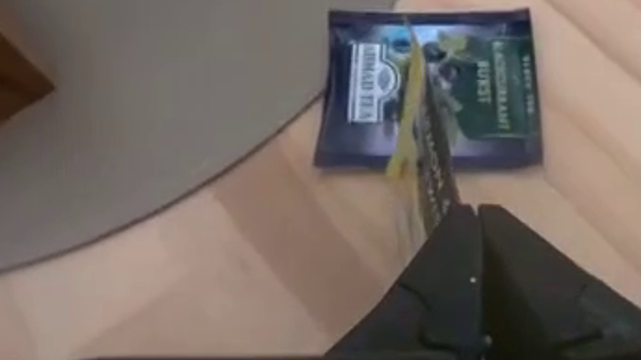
Work out whether the surface at (523, 51) or the surface at (617, 260) is the more distant one. Tell me briefly. Answer: The surface at (523, 51).
is the surface at (155, 58) more distant from the lens than the navy sachet seen at (430, 88) Answer: Yes.
So is the surface at (313, 310) further from the camera than 10 cm, would you say? Answer: Yes.
What's the depth of the surface at (370, 238) in this frame, in centimeters? Tell me briefly. Answer: The camera is 19.4 cm from the surface at (370, 238).
